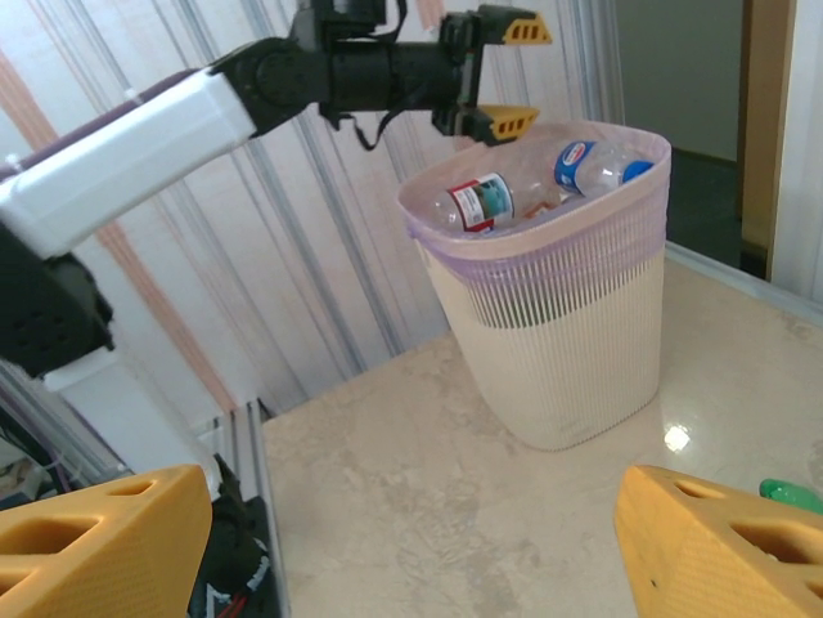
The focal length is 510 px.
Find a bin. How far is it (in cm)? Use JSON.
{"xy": [566, 348], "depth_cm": 49.6}
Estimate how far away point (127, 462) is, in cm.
44.7
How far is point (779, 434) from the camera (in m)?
0.523
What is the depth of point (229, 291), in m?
0.771
